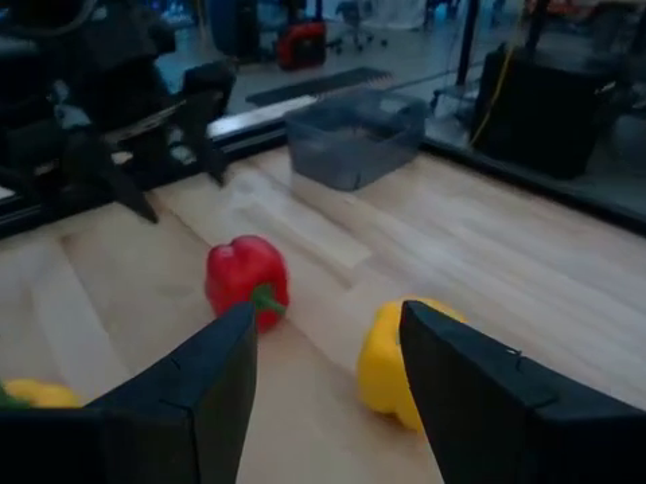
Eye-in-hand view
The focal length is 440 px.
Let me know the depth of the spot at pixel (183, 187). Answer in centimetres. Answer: 60.7 centimetres from the camera.
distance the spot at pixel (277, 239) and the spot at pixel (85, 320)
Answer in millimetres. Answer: Approximately 215 millimetres.
